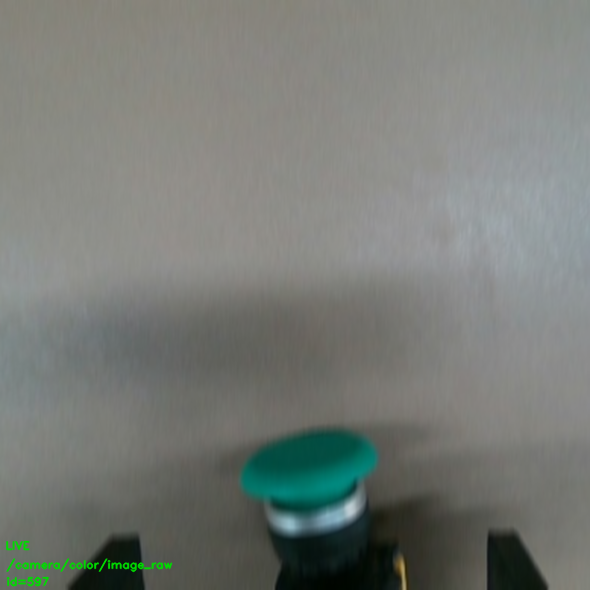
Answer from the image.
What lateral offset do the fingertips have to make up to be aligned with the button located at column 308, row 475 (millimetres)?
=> left: 2
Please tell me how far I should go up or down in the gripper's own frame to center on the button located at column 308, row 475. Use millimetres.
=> up: 19
